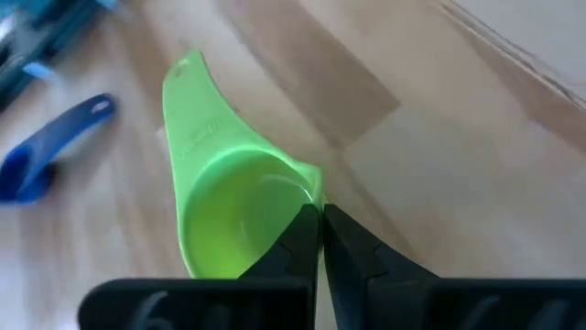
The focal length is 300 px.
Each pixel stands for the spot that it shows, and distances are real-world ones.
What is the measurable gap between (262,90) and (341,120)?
5.8cm

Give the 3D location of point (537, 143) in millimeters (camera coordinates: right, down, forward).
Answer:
(94, -9, 114)

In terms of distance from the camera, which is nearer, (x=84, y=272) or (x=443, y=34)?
(x=443, y=34)

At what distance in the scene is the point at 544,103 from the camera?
11.7cm

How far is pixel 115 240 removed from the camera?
0.20 metres

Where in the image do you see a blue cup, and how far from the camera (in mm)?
[46, 150], 237 mm

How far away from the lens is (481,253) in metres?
0.11

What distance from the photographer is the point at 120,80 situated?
0.842ft

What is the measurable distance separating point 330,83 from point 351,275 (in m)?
0.12

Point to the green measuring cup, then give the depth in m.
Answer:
(234,215), 0.138 m

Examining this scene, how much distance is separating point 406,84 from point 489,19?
0.151ft

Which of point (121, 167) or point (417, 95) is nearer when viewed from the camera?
point (417, 95)

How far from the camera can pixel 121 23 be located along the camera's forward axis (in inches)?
11.24

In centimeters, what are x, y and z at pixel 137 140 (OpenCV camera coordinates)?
(-11.8, -2.0, 22.2)

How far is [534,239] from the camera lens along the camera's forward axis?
0.11 metres

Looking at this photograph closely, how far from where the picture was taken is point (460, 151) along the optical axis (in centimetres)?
12.5

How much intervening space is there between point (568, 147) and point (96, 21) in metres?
0.40

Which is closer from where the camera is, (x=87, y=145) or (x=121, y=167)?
(x=121, y=167)

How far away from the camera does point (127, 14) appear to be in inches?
11.24
